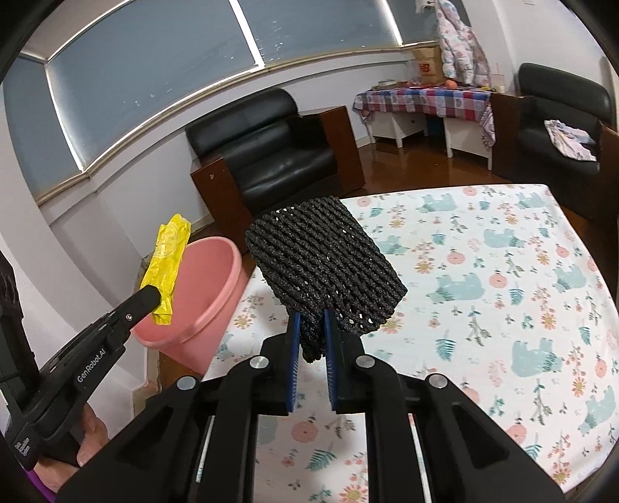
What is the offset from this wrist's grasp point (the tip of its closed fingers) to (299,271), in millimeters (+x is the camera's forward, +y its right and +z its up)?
(5, -8, 27)

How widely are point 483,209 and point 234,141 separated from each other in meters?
1.549

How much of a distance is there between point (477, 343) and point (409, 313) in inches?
3.13

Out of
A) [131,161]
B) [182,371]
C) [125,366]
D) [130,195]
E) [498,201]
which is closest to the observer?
[498,201]

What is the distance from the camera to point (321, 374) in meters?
0.205

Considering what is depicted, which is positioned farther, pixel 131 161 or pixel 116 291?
pixel 131 161

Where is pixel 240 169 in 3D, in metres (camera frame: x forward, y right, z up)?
(1.403, -0.449, 0.543)

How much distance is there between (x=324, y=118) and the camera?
1115 millimetres

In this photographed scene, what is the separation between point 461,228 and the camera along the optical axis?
0.920 feet

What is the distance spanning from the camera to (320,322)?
121 millimetres

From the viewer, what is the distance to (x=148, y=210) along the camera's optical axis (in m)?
1.558

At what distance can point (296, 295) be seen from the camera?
0.127 meters

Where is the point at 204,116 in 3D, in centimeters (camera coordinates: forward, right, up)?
(138.1, -76.5, 100.0)

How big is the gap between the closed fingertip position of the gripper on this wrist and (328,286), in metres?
0.021

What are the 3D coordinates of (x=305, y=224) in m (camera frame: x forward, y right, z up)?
(0.155, -0.003, 0.020)

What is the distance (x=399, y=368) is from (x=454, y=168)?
164.3 centimetres

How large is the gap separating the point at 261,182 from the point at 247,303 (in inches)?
38.44

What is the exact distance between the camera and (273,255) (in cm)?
14.2

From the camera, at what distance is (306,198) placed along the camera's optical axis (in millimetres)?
1299

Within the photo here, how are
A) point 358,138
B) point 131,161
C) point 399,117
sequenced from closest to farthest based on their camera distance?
1. point 131,161
2. point 399,117
3. point 358,138

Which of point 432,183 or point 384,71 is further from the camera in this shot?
point 384,71

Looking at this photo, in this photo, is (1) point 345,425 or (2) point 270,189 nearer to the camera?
(1) point 345,425

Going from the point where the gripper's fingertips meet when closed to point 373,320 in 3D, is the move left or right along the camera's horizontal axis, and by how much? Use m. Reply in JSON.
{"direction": "right", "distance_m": 0.035}

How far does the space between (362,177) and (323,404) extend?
1.405 m

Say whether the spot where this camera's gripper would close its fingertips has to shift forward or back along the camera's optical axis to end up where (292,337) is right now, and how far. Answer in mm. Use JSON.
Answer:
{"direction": "back", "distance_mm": 36}

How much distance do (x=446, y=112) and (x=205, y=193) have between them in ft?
5.202

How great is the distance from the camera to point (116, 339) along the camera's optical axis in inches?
3.92
